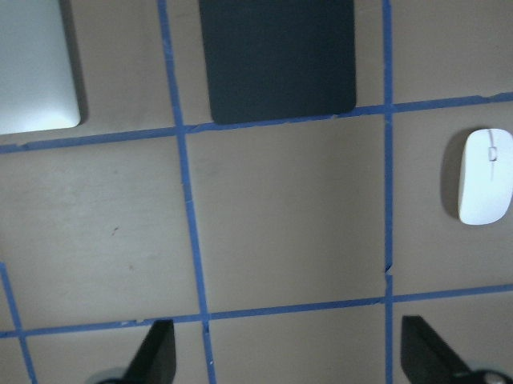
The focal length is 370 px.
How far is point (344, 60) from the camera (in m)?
0.41
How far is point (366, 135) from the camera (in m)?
0.43
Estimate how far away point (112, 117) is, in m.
0.42
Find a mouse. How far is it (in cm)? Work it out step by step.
Pixel: (486, 160)
Edge pixels: (485, 129), (485, 223)
Size in pixels = 223 - 129 = 94 px
True size ≈ 11.1 cm
Distance from the camera = focal length * true size / size in pixels = 370 * 11.1 / 94 = 43.7 cm
